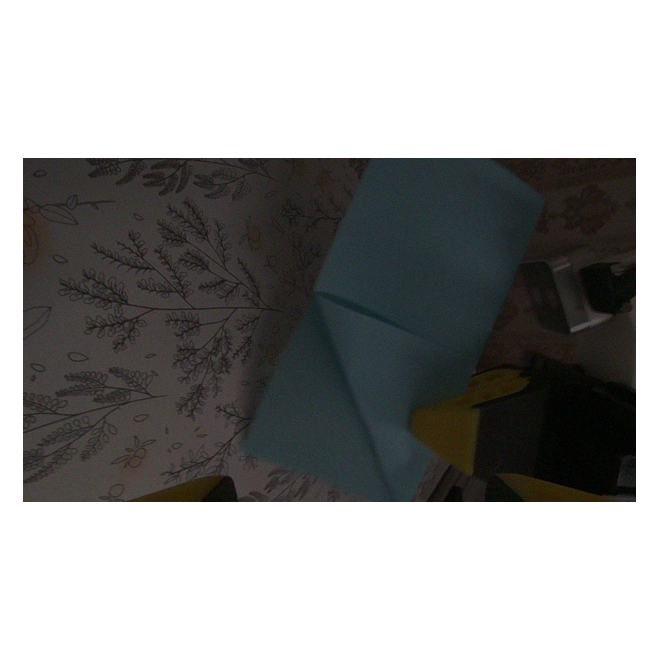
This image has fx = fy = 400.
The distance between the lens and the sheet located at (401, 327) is 21 cm.
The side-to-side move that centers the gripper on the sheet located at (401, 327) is 2 cm to the right.
